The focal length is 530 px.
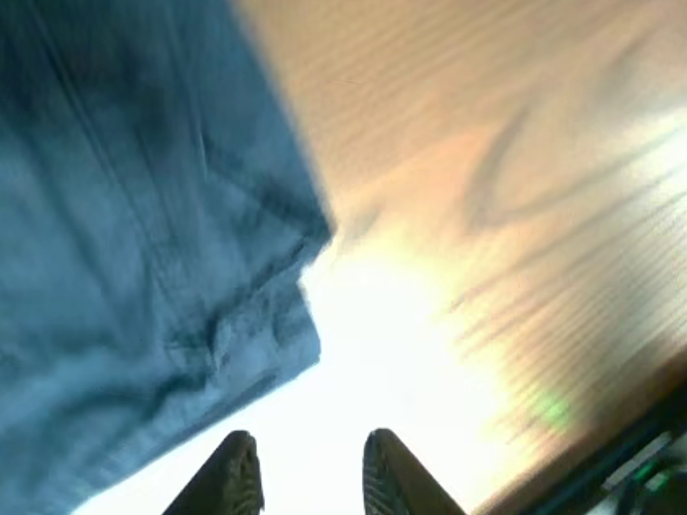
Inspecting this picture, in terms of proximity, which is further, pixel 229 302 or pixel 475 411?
pixel 475 411

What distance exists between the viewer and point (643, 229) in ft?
0.982

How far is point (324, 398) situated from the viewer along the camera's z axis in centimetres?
24.5

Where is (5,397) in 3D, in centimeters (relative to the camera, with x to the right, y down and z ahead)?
(-13.0, 5.4, 19.2)

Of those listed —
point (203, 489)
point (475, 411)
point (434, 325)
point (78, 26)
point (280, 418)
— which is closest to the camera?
point (203, 489)

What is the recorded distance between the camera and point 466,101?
24.1cm

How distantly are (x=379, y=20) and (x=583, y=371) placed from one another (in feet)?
0.722

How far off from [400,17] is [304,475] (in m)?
0.210

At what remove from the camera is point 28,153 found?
18.0 centimetres

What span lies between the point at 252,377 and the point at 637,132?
232 millimetres

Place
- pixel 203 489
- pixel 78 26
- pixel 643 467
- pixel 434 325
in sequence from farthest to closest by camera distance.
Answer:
1. pixel 643 467
2. pixel 434 325
3. pixel 78 26
4. pixel 203 489

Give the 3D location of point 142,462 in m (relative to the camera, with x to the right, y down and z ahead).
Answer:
(-0.086, 0.088, 0.218)

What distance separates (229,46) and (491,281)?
0.536 ft

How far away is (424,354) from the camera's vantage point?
0.261 m

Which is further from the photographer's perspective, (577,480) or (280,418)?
(577,480)

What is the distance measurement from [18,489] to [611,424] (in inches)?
12.49

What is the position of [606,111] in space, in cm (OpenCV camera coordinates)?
(13.1, -7.3, 27.2)

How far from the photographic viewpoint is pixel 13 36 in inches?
6.75

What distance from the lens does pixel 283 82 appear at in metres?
0.209

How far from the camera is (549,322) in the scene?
0.288 metres

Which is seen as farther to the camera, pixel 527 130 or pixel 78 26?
pixel 527 130

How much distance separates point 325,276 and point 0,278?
126mm

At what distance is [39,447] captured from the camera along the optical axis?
0.200m
